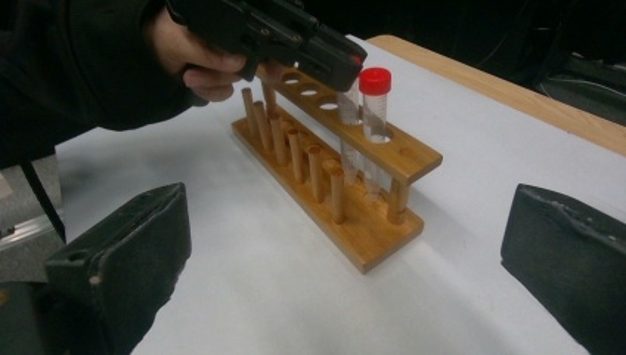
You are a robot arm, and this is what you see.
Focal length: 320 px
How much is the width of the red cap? The red cap: about 2.0 centimetres.
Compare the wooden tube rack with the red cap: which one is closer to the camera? The nearer one is the red cap.
